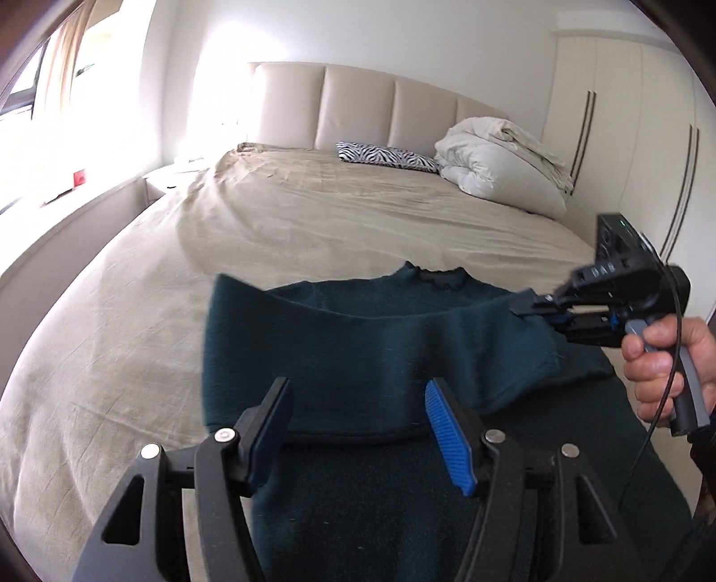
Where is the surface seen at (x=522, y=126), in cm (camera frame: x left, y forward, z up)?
(-139.0, 163.2, 155.7)

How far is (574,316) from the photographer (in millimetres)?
238

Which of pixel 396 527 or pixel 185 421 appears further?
pixel 185 421

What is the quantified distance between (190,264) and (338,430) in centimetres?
31.8

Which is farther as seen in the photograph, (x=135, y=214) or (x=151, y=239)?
(x=135, y=214)

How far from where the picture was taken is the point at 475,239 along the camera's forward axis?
2.049 ft

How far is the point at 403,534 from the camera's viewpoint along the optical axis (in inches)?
5.42

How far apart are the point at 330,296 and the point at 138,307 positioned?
0.250 m

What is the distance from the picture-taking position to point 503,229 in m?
0.750

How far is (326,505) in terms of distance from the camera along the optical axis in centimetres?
15.0

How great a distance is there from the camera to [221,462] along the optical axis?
0.060 metres

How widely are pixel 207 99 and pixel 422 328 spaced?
7.166 ft

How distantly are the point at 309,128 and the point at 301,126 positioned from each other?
5.7 centimetres

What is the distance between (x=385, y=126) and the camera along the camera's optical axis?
149.0cm

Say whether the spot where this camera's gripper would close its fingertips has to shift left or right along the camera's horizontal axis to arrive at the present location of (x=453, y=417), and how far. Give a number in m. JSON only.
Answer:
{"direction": "right", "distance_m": 0.033}

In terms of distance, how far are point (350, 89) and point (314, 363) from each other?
5.935ft

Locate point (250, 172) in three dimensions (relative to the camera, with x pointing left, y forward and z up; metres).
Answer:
(0.395, 0.853, 0.499)

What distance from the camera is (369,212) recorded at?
24.99 inches

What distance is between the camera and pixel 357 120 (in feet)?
4.738

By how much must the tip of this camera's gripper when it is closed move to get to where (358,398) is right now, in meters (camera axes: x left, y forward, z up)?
(0.000, 0.083, -0.037)

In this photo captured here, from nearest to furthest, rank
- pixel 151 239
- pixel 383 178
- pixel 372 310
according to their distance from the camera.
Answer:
1. pixel 372 310
2. pixel 151 239
3. pixel 383 178

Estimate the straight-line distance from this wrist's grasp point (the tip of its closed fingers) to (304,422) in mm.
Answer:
86

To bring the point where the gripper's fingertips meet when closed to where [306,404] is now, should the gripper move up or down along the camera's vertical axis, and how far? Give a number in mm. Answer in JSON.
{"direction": "down", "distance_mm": 38}

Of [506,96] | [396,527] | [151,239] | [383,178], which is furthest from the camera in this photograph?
[506,96]

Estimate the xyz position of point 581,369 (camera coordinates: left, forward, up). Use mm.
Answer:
(-318, 287, -86)

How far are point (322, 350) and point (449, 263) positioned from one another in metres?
0.333

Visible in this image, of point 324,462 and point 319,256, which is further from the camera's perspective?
point 319,256
